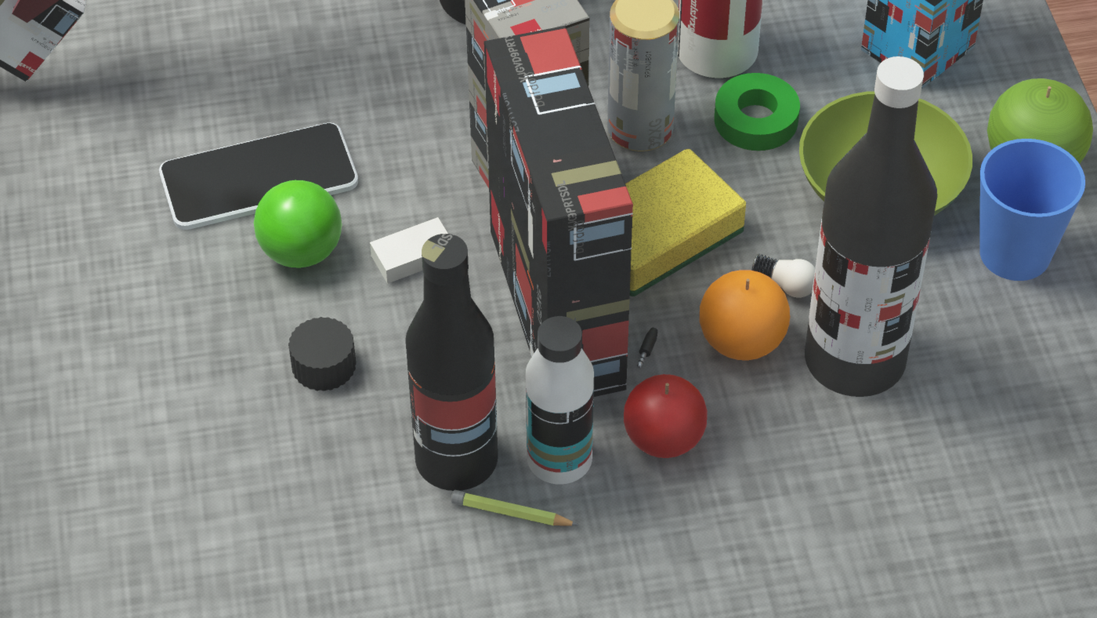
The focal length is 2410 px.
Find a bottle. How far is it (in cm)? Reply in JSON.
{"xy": [873, 245], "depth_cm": 163.8}
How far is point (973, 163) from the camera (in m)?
1.915
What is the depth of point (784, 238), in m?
1.867
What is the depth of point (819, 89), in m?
1.965
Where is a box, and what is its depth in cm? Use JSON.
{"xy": [558, 198], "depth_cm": 161.4}
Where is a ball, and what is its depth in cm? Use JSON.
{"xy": [298, 223], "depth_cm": 180.1}
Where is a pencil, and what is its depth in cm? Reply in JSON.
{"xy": [508, 509], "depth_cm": 170.0}
